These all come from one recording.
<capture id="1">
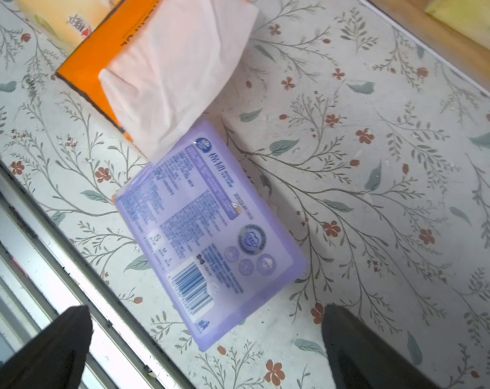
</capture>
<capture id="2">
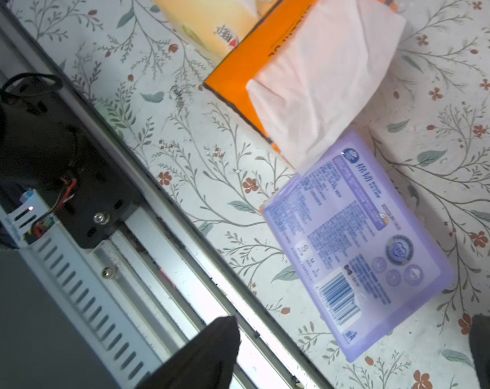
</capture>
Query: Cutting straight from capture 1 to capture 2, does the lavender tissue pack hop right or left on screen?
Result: Right
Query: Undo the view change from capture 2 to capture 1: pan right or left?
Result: Left
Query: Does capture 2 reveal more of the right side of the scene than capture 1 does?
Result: No
